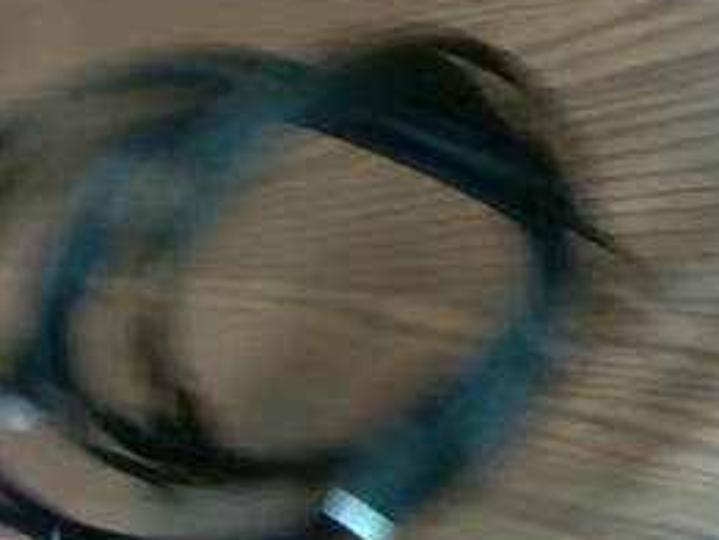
- Quick one: depth of the spot at pixel [524, 450]?
a. 25.6 inches
b. 13.6 inches
- b.
- If I'm looking through this camera, how far away is the spot at pixel [623, 442]?
a. 12.5 inches
b. 6.8 inches
- a.
- What's the distance between the spot at pixel [623, 442] and the spot at pixel [524, 450]?
a. 0.8 inches
b. 1.7 inches
- b.
- Tell me the distance from the viewpoint to the spot at pixel [39, 483].
a. 23.6 inches
b. 38.2 inches
- a.
- closest to cam between the spot at pixel [213, 508] and the spot at pixel [588, 249]?
a. the spot at pixel [588, 249]
b. the spot at pixel [213, 508]
- a.
- Straight-line distance, the spot at pixel [588, 249] to the spot at pixel [39, 483]?
a. 10.3 inches
b. 16.6 inches
c. 26.9 inches
d. 43.6 inches
- b.
